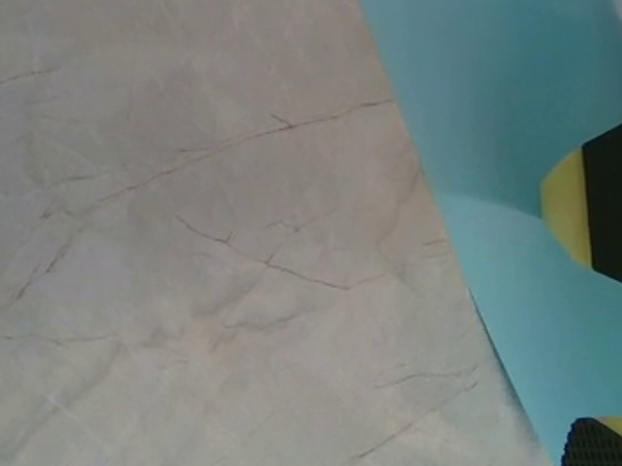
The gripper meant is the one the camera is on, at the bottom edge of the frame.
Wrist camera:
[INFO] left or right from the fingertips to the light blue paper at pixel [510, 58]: Right.
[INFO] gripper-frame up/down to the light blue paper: Up 4 millimetres.
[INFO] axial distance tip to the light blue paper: 182 millimetres.
